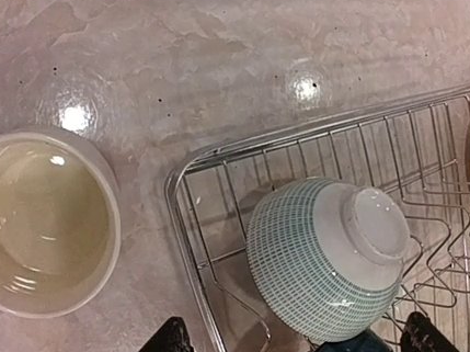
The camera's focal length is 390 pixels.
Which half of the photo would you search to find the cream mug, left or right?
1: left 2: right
1
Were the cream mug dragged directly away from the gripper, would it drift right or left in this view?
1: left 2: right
1
